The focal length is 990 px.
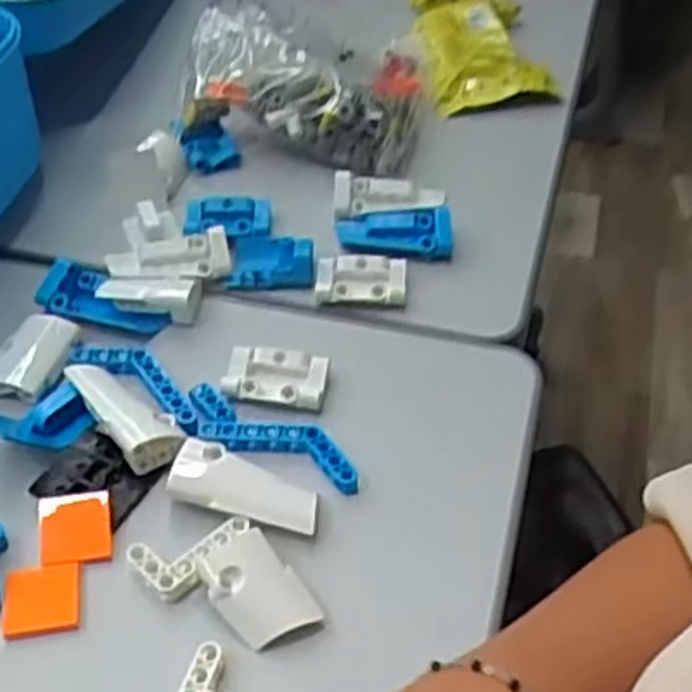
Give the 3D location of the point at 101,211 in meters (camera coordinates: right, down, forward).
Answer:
(-0.143, -0.078, 0.589)

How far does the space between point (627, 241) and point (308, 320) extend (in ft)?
3.49

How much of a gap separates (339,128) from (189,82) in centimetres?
10.8

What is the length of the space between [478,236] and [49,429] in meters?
0.27

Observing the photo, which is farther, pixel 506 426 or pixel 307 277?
pixel 307 277

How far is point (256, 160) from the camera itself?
2.097 feet

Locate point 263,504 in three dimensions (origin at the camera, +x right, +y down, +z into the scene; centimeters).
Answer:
(-3.7, 7.1, 44.4)

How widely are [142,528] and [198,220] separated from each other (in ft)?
0.70

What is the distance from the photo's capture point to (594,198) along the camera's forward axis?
1571 mm

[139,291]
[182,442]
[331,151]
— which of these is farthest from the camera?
[331,151]

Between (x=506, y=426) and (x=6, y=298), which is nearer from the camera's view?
(x=506, y=426)

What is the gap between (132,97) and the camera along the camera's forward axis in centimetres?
80.0

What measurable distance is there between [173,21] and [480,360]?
0.46 meters

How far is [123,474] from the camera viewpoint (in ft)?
1.51

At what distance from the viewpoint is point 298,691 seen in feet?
1.33

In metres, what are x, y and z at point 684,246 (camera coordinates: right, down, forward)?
(0.516, -0.152, 1.503)

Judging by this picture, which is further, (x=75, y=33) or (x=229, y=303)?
(x=75, y=33)

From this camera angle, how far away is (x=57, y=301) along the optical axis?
1.763 feet

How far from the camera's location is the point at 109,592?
424 mm

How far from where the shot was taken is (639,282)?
4.682 ft

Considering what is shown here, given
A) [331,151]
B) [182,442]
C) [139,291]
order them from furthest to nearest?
[331,151], [139,291], [182,442]

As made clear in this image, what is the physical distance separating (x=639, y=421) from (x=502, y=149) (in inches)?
27.35

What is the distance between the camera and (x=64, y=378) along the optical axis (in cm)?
49.1
